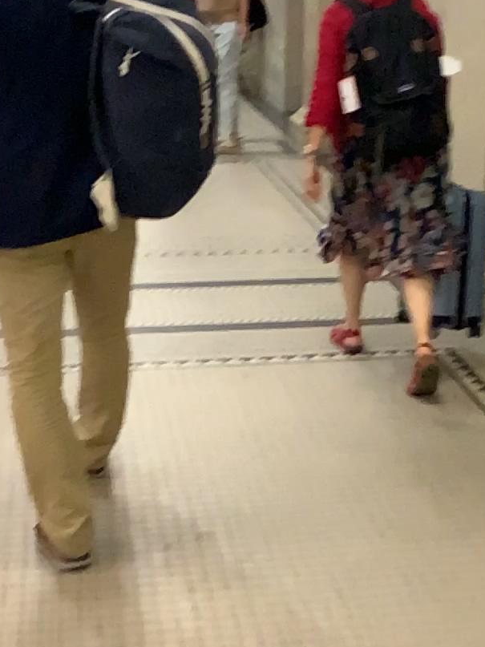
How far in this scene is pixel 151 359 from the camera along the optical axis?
4757 millimetres

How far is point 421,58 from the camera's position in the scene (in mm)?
4193

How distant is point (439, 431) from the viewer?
407cm

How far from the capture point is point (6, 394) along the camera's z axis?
4049 mm

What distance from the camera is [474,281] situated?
4718 millimetres

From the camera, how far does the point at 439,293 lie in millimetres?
4464

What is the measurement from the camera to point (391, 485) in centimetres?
366

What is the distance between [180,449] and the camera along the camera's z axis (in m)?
3.90

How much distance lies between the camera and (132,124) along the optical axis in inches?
113
